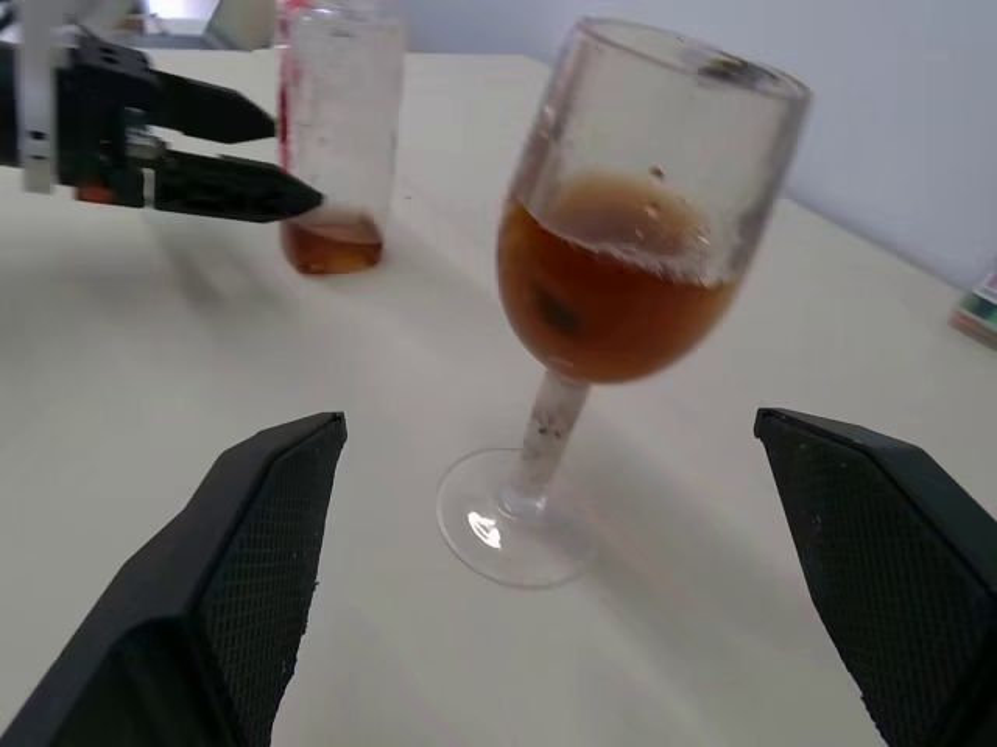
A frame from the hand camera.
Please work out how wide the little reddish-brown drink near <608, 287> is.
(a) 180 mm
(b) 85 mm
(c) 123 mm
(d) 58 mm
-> d
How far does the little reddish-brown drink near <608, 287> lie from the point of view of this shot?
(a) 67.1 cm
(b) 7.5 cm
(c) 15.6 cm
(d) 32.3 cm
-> c
